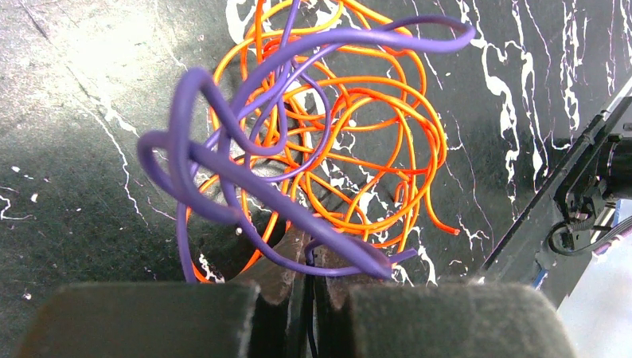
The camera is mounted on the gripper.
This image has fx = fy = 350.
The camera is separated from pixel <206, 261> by 5.1 in.
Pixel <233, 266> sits 5.4 in from the camera.
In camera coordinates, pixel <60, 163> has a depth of 4.0 in.
